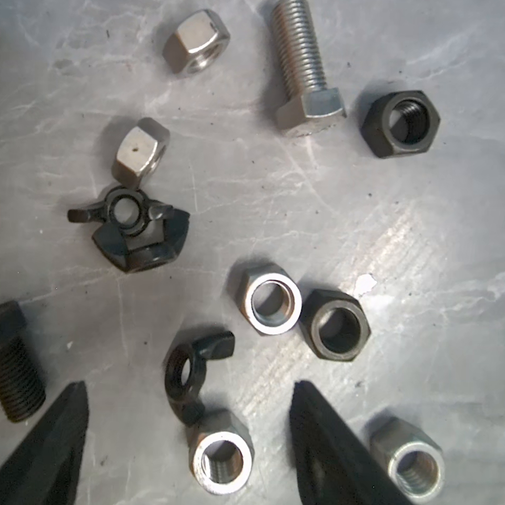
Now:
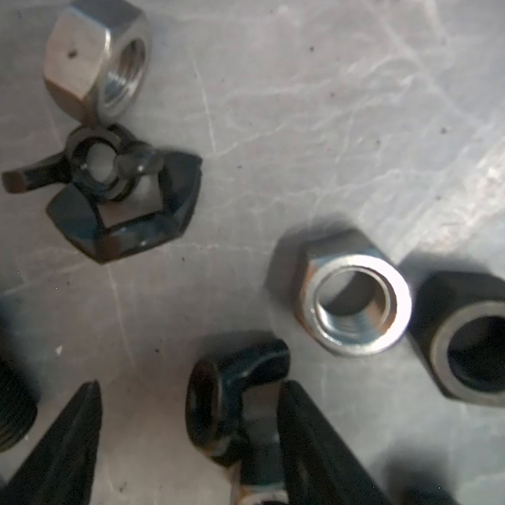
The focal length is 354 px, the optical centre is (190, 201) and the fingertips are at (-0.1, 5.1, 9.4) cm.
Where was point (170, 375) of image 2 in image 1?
[152, 361]
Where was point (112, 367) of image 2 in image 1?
[110, 356]
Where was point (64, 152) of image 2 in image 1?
[104, 202]
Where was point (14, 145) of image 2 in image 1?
[63, 194]
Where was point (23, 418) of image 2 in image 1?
[39, 395]
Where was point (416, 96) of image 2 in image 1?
[304, 193]
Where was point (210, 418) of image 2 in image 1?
[182, 384]
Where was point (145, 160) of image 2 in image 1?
[163, 210]
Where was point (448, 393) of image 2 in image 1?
[320, 354]
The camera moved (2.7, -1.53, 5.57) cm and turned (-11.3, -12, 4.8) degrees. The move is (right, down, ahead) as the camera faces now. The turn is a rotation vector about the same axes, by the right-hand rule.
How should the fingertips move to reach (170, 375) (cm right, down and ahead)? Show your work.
In image 1: (152, 361)
Lens distortion: small
Without the rotation = (152, 361) rotated by (11.3, 12, -4.8) degrees = (237, 282)
Parallax in y = 282 − 375 = -93 px
Pixels from centre = 282 − 201 = 81 px
Depth = (focal length × move down − pixels from centre × move ahead) / parallax = (354 × (-1.53) − 81 × 5.57) / (-93) = (-541.62 − 451.17) / (-93) = -992.79 / (-93) = 10.7 cm
Right of the camera ≈ -0.6 cm
Down from the camera ≈ 4.9 cm
From the fingertips = (right, down, depth) − fingertips = (-0.6, 4.9, 10.7) − (-0.1, 5.1, 9.4) = (-0.5, -0.2, 1.3) cm
Between the fingers? maybe
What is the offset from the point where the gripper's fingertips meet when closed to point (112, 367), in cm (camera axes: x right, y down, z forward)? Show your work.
In image 1: (110, 356)
Lens distortion: small
Without the rotation = (110, 356) rotated by (11.3, 12, -4.8) degrees = (197, 279)
Parallax in y = 279 − 367 = -88 px
Pixels from centre = 279 − 201 = 78 px
Depth = (focal length × move down − pixels from centre × move ahead) / parallax = (354 × (-1.53) − 78 × 5.57) / (-88) = (-541.62 − 434.46) / (-88) = -976.08 / (-88) = 11.1 cm
Right of the camera ≈ -2.5 cm
Down from the camera ≈ 4.9 cm
From the fingertips = (right, down, depth) − fingertips = (-2.5, 4.9, 11.1) − (-0.1, 5.1, 9.4) = (-2.4, -0.2, 1.7) cm
Between the fingers? no
